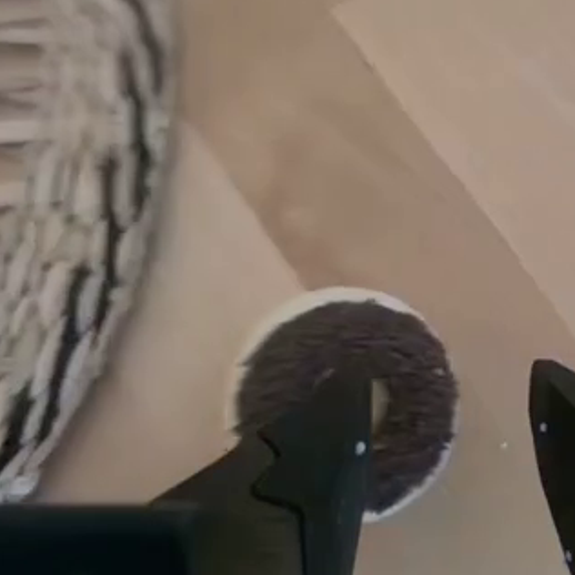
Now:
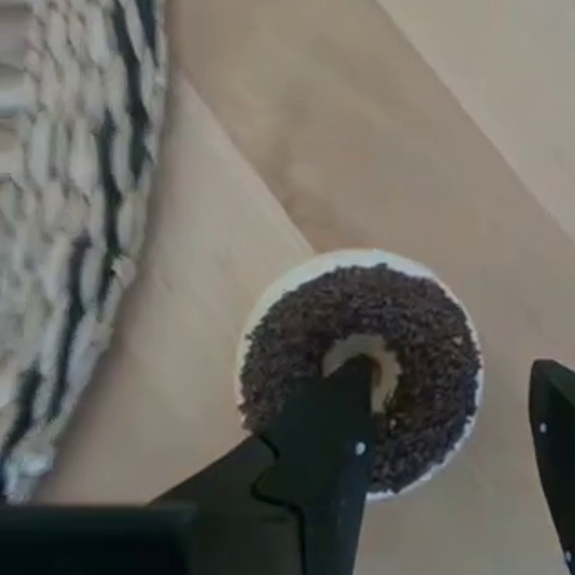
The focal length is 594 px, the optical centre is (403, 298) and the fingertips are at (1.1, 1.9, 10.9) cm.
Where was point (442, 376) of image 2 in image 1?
[425, 404]
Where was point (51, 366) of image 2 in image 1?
[43, 390]
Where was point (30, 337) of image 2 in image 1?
[23, 361]
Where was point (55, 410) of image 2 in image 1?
[44, 434]
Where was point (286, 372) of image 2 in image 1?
[280, 395]
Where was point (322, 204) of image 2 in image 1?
[315, 245]
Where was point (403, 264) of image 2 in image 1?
[389, 301]
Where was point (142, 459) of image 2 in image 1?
[129, 478]
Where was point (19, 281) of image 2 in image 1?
[14, 306]
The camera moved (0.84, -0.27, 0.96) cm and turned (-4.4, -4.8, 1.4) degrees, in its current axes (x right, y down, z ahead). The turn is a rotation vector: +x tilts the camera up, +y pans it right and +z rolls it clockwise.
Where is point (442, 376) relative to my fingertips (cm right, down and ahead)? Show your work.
In image 1: (425, 404)
Lens distortion: small
With the camera's turn undone = (425, 404) rotated by (4.4, 4.8, -1.4) degrees = (477, 357)
Parallax in x = 477 - 442 = 35 px
Pixels from centre = 477 - 403 = 74 px
Depth = (focal length * move right - pixels from centre * move ahead) / parallax = (594 * 0.84 - 74 * 0.96) / 35 = (498.96 - 71.04) / 35 = 427.92 / 35 = 12.2 cm
Right of the camera = (x - centre x) * depth / focal length = (442 - 403) * 12.2 / 594 = 0.8 cm
Down from the camera = (y - centre y) * depth / focal length = (376 - 298) * 12.2 / 594 = 1.6 cm
From the fingertips = (right, down, depth) - fingertips = (0.8, 1.6, 12.2) - (1.1, 1.9, 10.9) = (-0.3, -0.3, 1.3) cm
If I closed now, would that point be between the fingertips? maybe
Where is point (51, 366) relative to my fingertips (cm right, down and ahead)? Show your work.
In image 1: (43, 390)
Lens distortion: small
With the camera's turn undone = (43, 390) rotated by (4.4, 4.8, -1.4) degrees = (112, 348)
Parallax in x = 112 - 51 = 61 px
Pixels from centre = 112 - 403 = -291 px
Depth = (focal length * move right - pixels from centre * move ahead) / parallax = (594 * 0.84 - (-291) * 0.96) / 61 = (498.96 - (-279.36)) / 61 = 778.32 / 61 = 12.8 cm
Right of the camera = (x - centre x) * depth / focal length = (51 - 403) * 12.8 / 594 = -7.6 cm
Down from the camera = (y - centre y) * depth / focal length = (366 - 298) * 12.8 / 594 = 1.5 cm
From the fingertips = (right, down, depth) - fingertips = (-7.6, 1.5, 12.8) - (1.1, 1.9, 10.9) = (-8.7, -0.4, 1.9) cm
If I closed now, would that point be between the fingertips? no
